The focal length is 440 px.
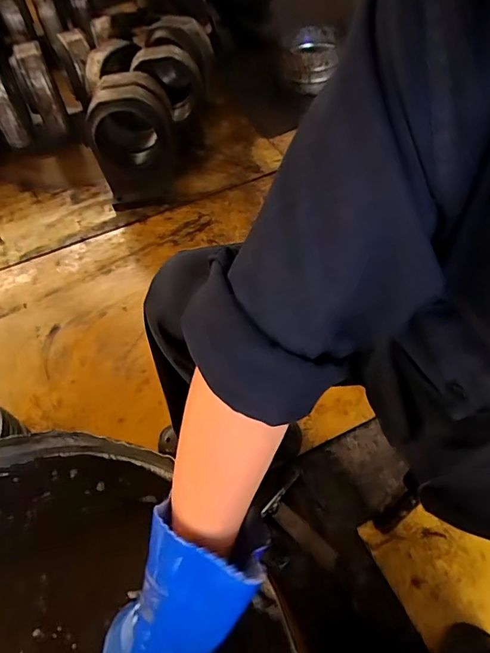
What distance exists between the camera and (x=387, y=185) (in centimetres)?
19.4

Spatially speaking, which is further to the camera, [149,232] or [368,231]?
[149,232]

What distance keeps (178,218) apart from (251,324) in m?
1.210

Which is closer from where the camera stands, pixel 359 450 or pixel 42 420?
pixel 359 450

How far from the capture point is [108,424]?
94.7cm

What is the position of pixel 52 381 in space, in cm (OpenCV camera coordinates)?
(-44.7, 12.7, 102.5)

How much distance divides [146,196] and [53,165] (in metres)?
0.517

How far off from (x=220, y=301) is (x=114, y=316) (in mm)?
938

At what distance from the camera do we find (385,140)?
0.614 feet

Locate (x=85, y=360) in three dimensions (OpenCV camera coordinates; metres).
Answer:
(-0.382, 0.082, 1.060)

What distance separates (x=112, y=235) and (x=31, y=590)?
1102mm

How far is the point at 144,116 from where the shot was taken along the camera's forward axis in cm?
136.5

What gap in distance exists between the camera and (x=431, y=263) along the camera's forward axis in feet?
0.732

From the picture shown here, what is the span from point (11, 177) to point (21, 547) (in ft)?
5.035

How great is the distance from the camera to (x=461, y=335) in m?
0.273

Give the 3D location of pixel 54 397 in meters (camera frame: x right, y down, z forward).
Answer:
(-0.427, 0.160, 0.992)

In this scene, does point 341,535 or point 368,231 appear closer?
point 368,231

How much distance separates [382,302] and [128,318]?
96.6 centimetres

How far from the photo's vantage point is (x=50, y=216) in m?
1.457

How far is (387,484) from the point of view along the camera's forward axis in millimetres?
808

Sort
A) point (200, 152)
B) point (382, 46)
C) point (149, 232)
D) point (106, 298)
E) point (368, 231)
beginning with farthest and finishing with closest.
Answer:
point (200, 152), point (149, 232), point (106, 298), point (368, 231), point (382, 46)

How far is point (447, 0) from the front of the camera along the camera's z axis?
15.2 centimetres

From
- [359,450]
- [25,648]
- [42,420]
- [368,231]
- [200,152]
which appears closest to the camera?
[368,231]
